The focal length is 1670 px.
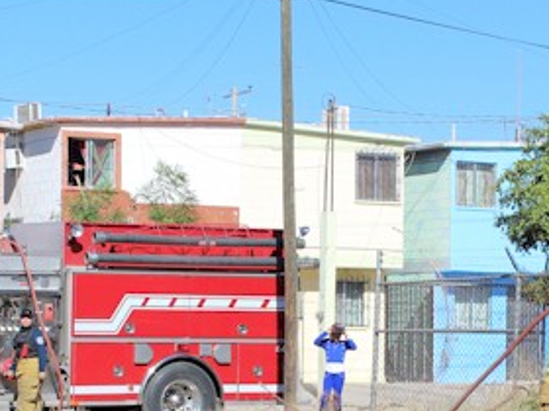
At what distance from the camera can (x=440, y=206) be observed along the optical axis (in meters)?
42.6

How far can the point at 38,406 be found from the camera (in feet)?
55.5

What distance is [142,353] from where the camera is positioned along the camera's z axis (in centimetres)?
1913

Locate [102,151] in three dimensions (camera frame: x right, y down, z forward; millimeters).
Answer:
(-4072, -1277, 39778)

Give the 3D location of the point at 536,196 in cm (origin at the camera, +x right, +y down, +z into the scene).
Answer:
(532, -18, 3404)

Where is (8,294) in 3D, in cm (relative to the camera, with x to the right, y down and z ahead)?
(-296, 100, 1865)

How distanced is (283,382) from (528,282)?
3.49m

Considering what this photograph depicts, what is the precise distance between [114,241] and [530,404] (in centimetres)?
515

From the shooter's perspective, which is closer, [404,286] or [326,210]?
[404,286]

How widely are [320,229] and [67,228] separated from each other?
65.9ft

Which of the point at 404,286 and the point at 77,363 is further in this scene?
the point at 404,286

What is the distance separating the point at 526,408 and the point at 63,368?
522 cm

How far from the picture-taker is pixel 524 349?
779 inches

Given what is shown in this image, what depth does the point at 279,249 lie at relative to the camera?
2027 cm

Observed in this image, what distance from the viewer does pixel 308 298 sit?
39.9m

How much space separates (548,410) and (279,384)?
930 centimetres

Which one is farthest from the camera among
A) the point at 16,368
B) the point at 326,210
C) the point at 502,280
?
the point at 326,210

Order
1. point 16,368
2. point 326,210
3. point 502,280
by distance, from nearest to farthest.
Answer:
point 16,368
point 502,280
point 326,210

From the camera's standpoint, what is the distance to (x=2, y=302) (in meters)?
18.7

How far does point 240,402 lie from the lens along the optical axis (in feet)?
64.4

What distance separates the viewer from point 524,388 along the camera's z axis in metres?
17.7

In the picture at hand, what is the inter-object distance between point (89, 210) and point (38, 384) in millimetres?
20001

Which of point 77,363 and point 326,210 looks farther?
point 326,210
